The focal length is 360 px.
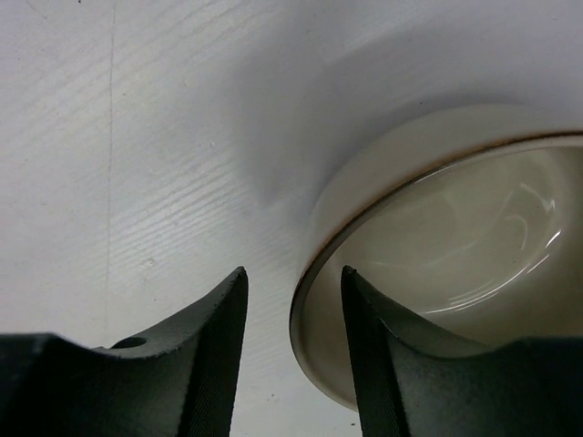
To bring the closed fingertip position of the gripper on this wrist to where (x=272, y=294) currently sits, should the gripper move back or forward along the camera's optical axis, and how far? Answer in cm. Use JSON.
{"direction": "forward", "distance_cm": 5.2}

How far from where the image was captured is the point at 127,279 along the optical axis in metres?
0.192

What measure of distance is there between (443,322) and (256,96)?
0.147m

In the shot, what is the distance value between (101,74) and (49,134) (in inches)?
1.42

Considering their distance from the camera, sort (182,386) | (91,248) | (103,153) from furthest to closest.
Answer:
(91,248) > (103,153) > (182,386)

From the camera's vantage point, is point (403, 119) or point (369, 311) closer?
point (369, 311)

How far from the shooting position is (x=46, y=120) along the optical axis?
5.56 inches

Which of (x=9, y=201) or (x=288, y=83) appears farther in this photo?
(x=9, y=201)

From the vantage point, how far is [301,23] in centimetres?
12.5

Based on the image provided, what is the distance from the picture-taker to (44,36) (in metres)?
0.125

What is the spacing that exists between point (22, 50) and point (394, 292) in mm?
188

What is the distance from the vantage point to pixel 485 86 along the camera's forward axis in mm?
139

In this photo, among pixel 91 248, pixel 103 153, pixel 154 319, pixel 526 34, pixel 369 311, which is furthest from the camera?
pixel 154 319

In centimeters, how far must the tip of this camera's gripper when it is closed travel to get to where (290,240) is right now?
3.2

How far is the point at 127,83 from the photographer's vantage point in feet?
0.442

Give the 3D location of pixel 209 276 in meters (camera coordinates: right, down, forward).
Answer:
(-0.048, 0.028, 0.192)

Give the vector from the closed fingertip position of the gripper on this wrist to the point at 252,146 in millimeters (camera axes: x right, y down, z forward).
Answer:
(-18, -51, 1)

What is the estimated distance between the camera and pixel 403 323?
88 mm

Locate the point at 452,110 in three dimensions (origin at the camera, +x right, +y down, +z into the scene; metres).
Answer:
(0.060, -0.044, 0.139)

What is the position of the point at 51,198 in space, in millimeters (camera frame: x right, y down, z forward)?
(-113, -12, 162)

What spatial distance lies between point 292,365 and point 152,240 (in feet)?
0.419

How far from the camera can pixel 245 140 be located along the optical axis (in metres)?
0.149

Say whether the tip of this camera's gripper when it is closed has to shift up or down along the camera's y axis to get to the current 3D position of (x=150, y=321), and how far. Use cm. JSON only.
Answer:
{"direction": "down", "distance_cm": 4.0}

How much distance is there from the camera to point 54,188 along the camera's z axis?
0.159 meters

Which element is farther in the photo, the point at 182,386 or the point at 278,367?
the point at 278,367
